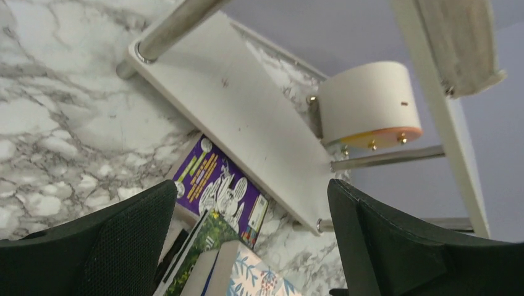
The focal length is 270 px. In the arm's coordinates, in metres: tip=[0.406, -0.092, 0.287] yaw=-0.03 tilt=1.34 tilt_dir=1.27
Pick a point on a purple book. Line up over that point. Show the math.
Purple book: at (215, 187)
Spot straight below the gripper: (89, 217)
Offset right in the picture ≈ 0.163 m
Offset up in the picture ≈ 0.059 m
Picture right, in the arm's axes = (cos(yaw), sin(yaw)) = (cos(-0.03), sin(-0.03)) = (1.000, -0.030)
Picture up, in the arm's axes = (-sin(yaw), cos(yaw)) = (0.030, 1.000)
Move = offset right * picture right + offset up * picture up = 0.163 * (1.000, -0.030) + 0.059 * (0.030, 1.000) = (0.165, 0.054) m
Goal = tip + move = (0.406, -0.092) + (0.165, 0.054) = (0.571, -0.038) m
Length of the move = sqrt(0.165^2 + 0.054^2) = 0.174 m
Lined up before moving (within 0.02 m)? 0.174 >= 0.02, so no
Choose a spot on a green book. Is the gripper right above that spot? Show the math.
Green book: at (213, 232)
Spot straight below the gripper: (89, 217)
Offset right in the picture ≈ 0.086 m
Offset up in the picture ≈ -0.017 m
Picture right, in the arm's axes = (cos(yaw), sin(yaw)) = (cos(-0.03), sin(-0.03)) = (1.000, -0.030)
Picture up, in the arm's axes = (-sin(yaw), cos(yaw)) = (0.030, 1.000)
Move = offset right * picture right + offset up * picture up = 0.086 * (1.000, -0.030) + (-0.017) * (0.030, 1.000) = (0.085, -0.020) m
Goal = tip + move = (0.406, -0.092) + (0.085, -0.020) = (0.491, -0.112) m
Length of the move = sqrt(0.085^2 + (-0.020)^2) = 0.087 m
Lined up (within 0.02 m)? 0.087 >= 0.02, so no
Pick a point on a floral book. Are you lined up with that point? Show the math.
Floral book: at (243, 275)
Spot straight below the gripper: (89, 217)
Offset right in the picture ≈ 0.081 m
Offset up in the picture ≈ -0.057 m
Picture right, in the arm's axes = (cos(yaw), sin(yaw)) = (cos(-0.03), sin(-0.03)) = (1.000, -0.030)
Picture up, in the arm's axes = (-sin(yaw), cos(yaw)) = (0.030, 1.000)
Move = offset right * picture right + offset up * picture up = 0.081 * (1.000, -0.030) + (-0.057) * (0.030, 1.000) = (0.079, -0.059) m
Goal = tip + move = (0.406, -0.092) + (0.079, -0.059) = (0.485, -0.151) m
Length of the move = sqrt(0.079^2 + (-0.059)^2) = 0.099 m
Lined up (within 0.02 m)? 0.099 >= 0.02, so no
